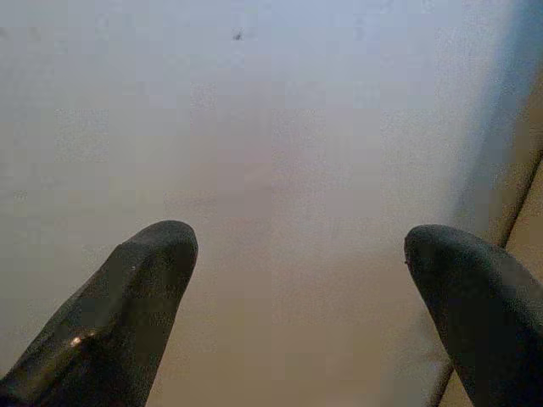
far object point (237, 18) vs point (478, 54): Point (478, 54).
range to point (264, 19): 28.5 cm.
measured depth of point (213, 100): 31.2 cm.
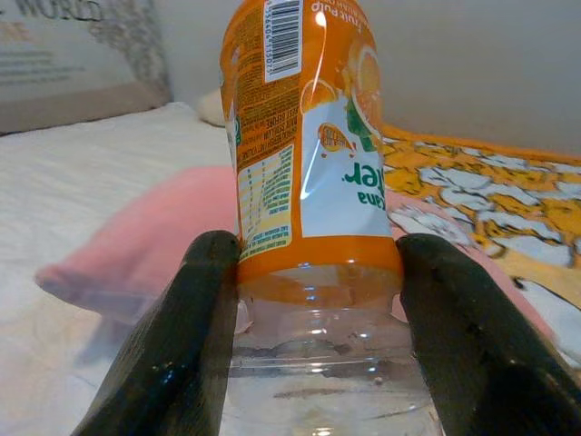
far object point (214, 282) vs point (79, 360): Point (79, 360).
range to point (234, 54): 11.4 cm.
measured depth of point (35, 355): 32.3 cm.
